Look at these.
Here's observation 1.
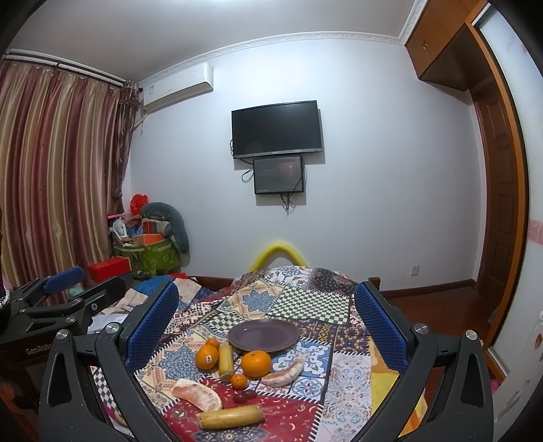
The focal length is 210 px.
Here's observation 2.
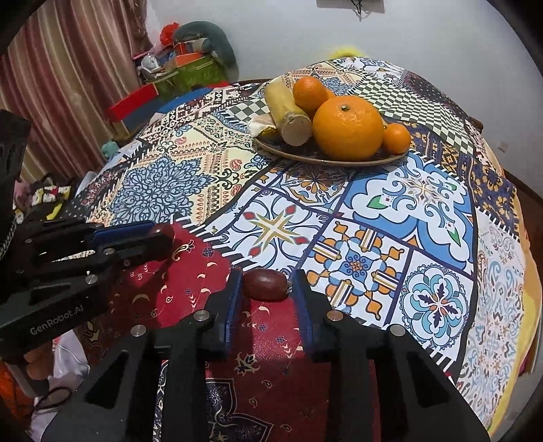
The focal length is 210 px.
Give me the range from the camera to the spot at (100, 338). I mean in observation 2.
11 cm
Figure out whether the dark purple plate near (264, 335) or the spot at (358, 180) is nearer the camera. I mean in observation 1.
the dark purple plate near (264, 335)
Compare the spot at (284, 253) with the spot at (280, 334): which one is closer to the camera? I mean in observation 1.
the spot at (280, 334)
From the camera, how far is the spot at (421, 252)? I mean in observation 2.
12 cm
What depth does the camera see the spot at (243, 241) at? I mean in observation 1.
184 cm
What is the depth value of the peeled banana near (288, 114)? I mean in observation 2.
17 cm
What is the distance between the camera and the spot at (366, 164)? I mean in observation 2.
16 cm
